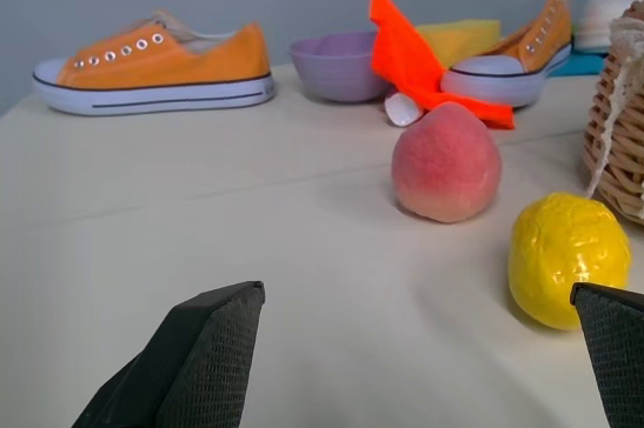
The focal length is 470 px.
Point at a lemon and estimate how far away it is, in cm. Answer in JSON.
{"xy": [568, 260], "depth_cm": 18.6}
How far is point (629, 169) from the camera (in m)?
0.262
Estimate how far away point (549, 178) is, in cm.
32.9
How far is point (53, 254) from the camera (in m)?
0.276
